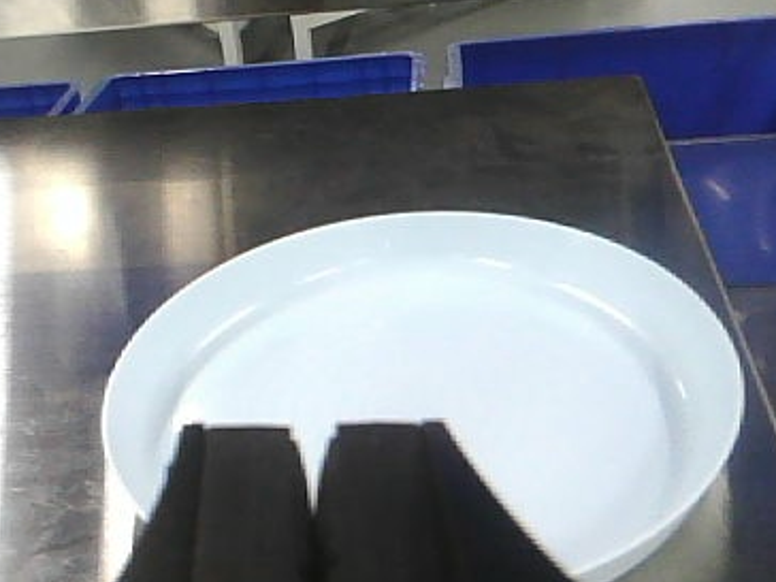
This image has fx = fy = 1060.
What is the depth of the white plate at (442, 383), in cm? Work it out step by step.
Physical size ≈ 18.3 cm
Opposite edges: (137, 332), (736, 433)
Apparent size = √((736 − 137)² + (433 − 332)²) = 607 px
Depth = focal length × physical size / apparent size = 1060 × 18.3 / 607 = 32.0 cm
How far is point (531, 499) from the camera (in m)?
0.29
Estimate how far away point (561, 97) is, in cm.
52.5
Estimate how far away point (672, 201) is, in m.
0.42
